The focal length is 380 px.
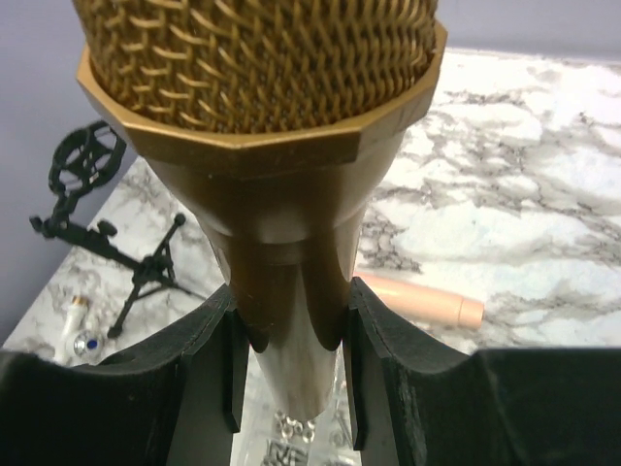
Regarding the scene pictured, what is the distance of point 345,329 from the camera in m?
0.124

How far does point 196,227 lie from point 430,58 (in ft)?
1.769

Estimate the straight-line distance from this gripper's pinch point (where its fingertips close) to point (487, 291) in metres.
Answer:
0.303

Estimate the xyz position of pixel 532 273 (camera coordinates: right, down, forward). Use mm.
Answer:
(220, 38, 379)

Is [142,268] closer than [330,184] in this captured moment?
No

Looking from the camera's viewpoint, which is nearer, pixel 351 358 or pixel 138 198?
pixel 351 358

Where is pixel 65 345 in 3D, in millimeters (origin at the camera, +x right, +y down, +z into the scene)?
(-343, 152, 522)

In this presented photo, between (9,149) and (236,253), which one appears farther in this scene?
(9,149)

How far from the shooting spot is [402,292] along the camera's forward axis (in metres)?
0.388

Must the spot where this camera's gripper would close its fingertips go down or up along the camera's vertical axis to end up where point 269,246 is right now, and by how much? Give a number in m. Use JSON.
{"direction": "up", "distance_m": 0.018}

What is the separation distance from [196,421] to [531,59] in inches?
23.01

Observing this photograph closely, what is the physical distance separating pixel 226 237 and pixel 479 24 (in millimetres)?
570

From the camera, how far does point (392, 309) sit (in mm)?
394

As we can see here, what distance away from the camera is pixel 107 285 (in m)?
0.575

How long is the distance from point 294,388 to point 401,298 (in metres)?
0.268

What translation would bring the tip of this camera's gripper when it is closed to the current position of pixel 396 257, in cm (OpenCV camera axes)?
(10.1, 0.6, 28.7)

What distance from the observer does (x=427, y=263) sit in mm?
421

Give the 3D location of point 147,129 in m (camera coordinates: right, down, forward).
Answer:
(-0.023, -0.014, 0.051)

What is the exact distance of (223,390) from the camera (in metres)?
0.092

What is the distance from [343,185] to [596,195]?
44.0cm

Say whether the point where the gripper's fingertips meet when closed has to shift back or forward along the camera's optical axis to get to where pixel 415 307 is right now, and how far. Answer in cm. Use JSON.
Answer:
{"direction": "forward", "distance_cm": 23.1}

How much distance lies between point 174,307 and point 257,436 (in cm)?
20.8

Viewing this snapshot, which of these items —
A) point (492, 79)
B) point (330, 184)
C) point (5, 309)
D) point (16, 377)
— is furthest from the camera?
point (5, 309)

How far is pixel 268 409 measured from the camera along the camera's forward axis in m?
0.407

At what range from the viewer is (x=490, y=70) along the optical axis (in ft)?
1.664

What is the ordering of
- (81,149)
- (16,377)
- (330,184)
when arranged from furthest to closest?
(81,149) → (330,184) → (16,377)

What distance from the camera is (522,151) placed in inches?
17.36
